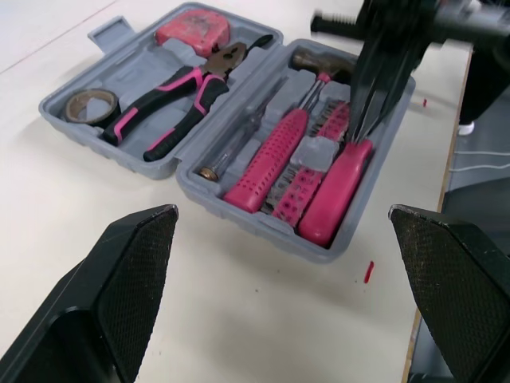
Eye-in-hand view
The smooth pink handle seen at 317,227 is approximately 2 cm in width.
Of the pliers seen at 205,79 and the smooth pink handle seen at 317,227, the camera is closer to the smooth pink handle.
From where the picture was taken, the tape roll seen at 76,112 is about 25 cm away.
